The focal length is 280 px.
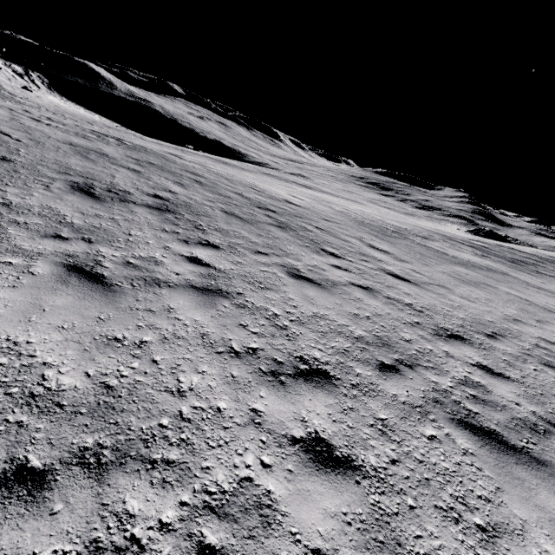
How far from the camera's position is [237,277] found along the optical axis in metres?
5.41

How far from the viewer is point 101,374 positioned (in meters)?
2.68

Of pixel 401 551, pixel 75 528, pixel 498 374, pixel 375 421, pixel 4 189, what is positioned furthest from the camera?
pixel 4 189

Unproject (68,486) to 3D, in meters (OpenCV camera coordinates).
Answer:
(-1.40, 1.40, 1.86)

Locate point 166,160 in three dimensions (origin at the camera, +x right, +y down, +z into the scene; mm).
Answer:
(-5675, -5986, 14242)

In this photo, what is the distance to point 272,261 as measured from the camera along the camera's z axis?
682cm

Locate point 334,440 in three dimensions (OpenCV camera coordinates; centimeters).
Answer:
(57, 163, 278)

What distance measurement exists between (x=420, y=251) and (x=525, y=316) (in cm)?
606

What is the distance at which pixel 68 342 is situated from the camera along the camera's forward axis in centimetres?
288

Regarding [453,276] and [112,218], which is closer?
[112,218]

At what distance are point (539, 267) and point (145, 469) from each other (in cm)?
3126

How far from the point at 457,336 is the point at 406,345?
1.86 m

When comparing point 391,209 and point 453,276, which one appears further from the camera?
point 391,209

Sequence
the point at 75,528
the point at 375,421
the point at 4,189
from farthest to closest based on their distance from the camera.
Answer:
the point at 4,189, the point at 375,421, the point at 75,528

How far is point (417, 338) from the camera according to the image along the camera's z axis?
210 inches

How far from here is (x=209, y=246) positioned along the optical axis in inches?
254

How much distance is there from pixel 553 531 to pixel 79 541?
3.90 metres

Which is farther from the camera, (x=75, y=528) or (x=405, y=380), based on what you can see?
(x=405, y=380)

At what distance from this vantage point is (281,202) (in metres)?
14.3

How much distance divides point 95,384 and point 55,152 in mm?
9927

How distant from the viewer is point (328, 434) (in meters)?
2.81

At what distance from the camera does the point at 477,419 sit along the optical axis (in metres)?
3.69

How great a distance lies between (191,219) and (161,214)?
29.8 inches
